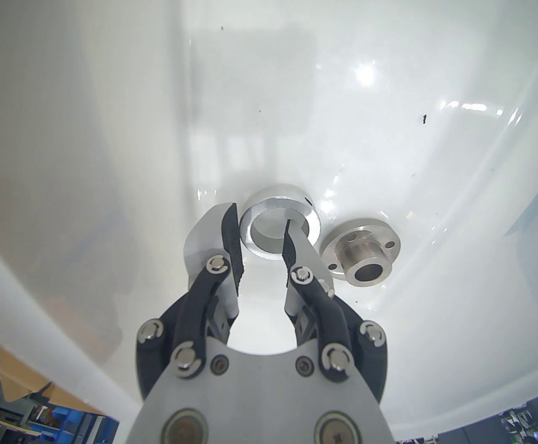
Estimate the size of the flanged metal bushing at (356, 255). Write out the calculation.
True size ≈ 4.6 cm
Edges: (346, 280), (372, 218)
Size in pixels = √((372 - 346)² + (280 - 218)²) = 67 px
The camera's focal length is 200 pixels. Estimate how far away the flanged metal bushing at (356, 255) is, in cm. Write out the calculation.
Depth = focal length · true size / size in pixels = 200 · 4.6 / 67 = 13.7 cm
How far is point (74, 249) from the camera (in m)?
0.098
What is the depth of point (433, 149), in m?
0.109
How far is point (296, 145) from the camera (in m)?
0.109
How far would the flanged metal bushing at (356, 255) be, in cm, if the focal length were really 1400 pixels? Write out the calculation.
Depth = focal length · true size / size in pixels = 1400 · 4.6 / 67 = 96.1 cm
